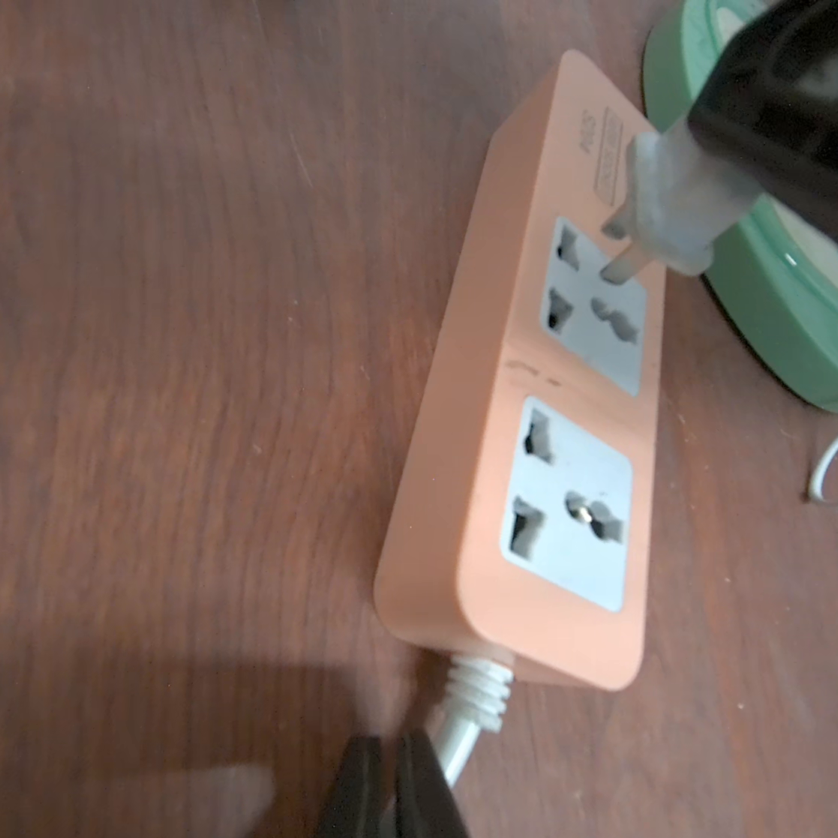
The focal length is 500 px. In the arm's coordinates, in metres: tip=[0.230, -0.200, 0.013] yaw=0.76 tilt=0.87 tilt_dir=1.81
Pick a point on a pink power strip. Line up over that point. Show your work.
Pink power strip: pixel (471, 437)
Going straight down, the gripper lands at: (378, 733)
Offset right in the image ≈ 0.006 m
Offset up in the image ≈ 0.052 m
Image right, in the arm's axes = (cos(yaw), sin(yaw)) = (cos(0.76), sin(0.76)) = (0.725, 0.689)
Image up, in the arm's axes = (-sin(yaw), cos(yaw)) = (-0.689, 0.725)
Move = offset right × image right + offset up × image up = 0.006 × (0.725, 0.689) + 0.052 × (-0.689, 0.725) = (-0.031, 0.042) m
Target = tip + move = (0.230, -0.200) + (-0.031, 0.042) = (0.199, -0.158) m
Distance to move = √((-0.031)² + 0.042²) = 0.052 m
Lined up already (within 0.02 m)? 0.052 ≥ 0.02, so no
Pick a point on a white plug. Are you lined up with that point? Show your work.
White plug: pixel (665, 210)
Going straight down, the gripper lands at: (378, 733)
Offset right in the image ≈ 0.035 m
Offset up in the image ≈ 0.094 m
Image right, in the arm's axes = (cos(yaw), sin(yaw)) = (cos(0.76), sin(0.76)) = (0.725, 0.689)
Image up, in the arm's axes = (-sin(yaw), cos(yaw)) = (-0.689, 0.725)
Move = offset right × image right + offset up × image up = 0.035 × (0.725, 0.689) + 0.094 × (-0.689, 0.725) = (-0.039, 0.092) m
Target = tip + move = (0.230, -0.200) + (-0.039, 0.092) = (0.191, -0.108) m
Distance to move = √((-0.039)² + 0.092²) = 0.100 m
Lined up (within 0.02 m)? 0.100 ≥ 0.02, so no
